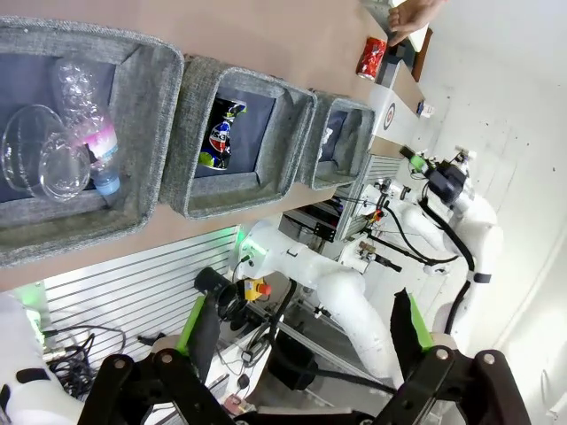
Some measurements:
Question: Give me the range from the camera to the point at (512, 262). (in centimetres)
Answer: It's roughly 283.6 cm from the lens.

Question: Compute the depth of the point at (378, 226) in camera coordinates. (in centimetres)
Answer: Somewhere near 262.2 cm.

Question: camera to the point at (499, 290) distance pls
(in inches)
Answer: Maybe 115.3 in.

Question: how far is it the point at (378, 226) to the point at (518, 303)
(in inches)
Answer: 77.5 in or so.

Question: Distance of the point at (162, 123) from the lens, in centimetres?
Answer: Estimated at 32.6 cm.

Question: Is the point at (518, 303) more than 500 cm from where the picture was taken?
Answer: No

